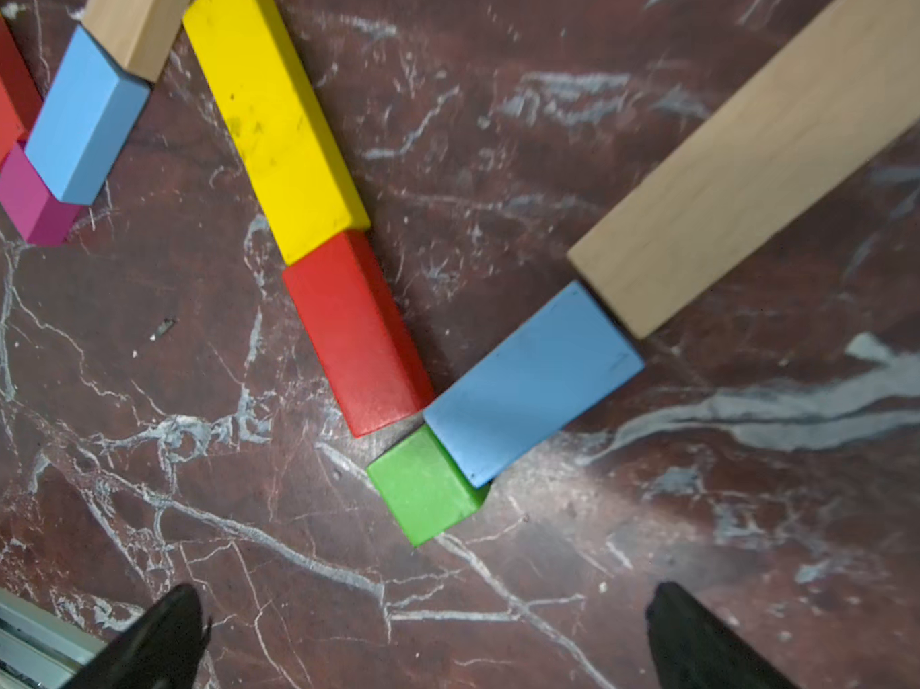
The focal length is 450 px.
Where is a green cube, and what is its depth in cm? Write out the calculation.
Location: (424, 480)
Edge pixels: (398, 443), (455, 524)
Size in the image = √((455 − 398)² + (524 − 443)²) = 99 px
True size ≈ 3.1 cm
Depth = focal length × true size ÷ size in the image = 450 × 3.1 ÷ 99 = 14.1 cm
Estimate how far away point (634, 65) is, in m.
0.124
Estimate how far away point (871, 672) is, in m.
0.124
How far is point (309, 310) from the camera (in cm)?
15.6
